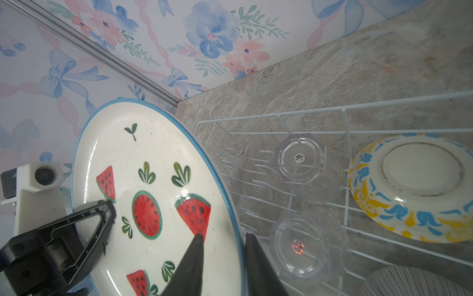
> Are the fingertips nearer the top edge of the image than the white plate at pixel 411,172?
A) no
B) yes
A
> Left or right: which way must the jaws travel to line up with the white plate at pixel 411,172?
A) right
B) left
A
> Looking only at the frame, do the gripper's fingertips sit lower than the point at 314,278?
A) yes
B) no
B
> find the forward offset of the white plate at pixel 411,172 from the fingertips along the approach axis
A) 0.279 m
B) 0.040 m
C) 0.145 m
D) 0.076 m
D
